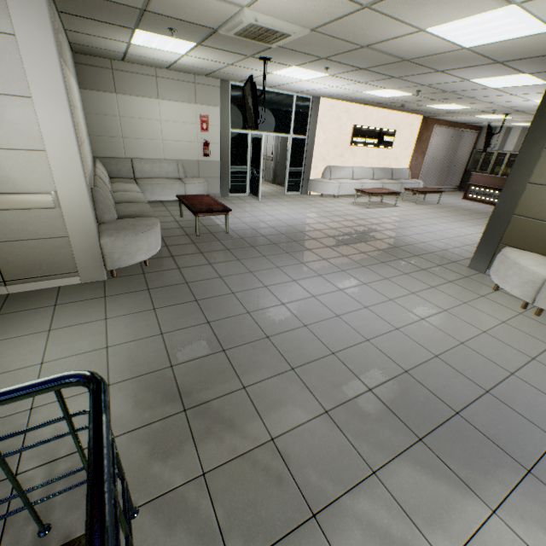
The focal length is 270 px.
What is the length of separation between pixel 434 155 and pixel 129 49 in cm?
1356

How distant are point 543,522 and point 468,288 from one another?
3407 mm

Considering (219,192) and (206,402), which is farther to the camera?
(219,192)

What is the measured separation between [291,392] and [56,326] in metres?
2.52

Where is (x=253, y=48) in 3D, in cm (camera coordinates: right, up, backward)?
(-33, 389, -473)

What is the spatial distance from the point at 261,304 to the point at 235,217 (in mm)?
4067

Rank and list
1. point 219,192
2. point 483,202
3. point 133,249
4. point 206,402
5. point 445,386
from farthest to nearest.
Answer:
1. point 483,202
2. point 219,192
3. point 133,249
4. point 445,386
5. point 206,402

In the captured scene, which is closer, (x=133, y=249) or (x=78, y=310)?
(x=78, y=310)

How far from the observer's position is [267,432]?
2008 millimetres

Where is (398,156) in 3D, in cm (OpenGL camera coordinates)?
(576, 533, -1250)

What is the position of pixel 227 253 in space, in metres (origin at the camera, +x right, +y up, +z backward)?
(-0.82, 0.35, -4.93)

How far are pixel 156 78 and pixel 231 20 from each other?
4625 millimetres

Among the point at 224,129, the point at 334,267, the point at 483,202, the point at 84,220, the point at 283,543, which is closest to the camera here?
the point at 283,543

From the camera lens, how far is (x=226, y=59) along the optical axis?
5.59 metres

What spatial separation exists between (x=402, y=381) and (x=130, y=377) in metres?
2.45

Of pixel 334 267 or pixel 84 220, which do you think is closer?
pixel 84 220

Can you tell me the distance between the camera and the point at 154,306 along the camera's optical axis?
3307 millimetres

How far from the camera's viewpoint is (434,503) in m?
1.69

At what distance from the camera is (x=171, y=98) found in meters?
7.44

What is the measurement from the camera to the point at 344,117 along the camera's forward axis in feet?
33.6

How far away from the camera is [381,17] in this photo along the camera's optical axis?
319 centimetres

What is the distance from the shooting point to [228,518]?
155cm

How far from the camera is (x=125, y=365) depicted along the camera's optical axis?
2.46 meters
